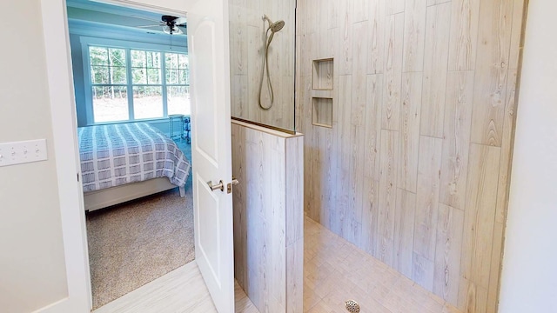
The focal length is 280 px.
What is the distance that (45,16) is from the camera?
57.7 inches

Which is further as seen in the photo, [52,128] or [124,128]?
[124,128]

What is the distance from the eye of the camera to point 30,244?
1.58 meters

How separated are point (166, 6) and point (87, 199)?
2.30 m

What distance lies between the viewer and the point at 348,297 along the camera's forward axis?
1.98 metres

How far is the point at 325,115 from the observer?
2.88 m

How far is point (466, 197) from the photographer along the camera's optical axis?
177 centimetres

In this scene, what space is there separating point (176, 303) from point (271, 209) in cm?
100

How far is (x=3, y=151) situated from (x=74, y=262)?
2.43 feet

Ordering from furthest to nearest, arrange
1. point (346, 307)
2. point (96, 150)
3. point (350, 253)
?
point (96, 150), point (350, 253), point (346, 307)

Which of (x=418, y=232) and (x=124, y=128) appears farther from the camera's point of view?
(x=124, y=128)

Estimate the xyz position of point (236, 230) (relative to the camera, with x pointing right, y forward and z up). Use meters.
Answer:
(-0.32, 2.13, -0.56)

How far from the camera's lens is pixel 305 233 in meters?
2.84

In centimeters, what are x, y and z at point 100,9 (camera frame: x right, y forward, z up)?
(-301, 479, 250)

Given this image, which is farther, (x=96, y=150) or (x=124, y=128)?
(x=124, y=128)

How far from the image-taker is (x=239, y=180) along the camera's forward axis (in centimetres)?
199

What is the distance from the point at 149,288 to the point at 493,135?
2.48 m

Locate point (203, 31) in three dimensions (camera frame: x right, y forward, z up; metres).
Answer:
(-0.44, 1.66, 0.74)

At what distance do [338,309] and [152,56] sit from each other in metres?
6.88

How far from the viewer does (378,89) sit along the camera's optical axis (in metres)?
2.21

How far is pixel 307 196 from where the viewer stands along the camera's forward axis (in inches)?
123

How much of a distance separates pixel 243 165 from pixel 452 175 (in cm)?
137

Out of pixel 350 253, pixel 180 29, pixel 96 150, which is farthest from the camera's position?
pixel 180 29
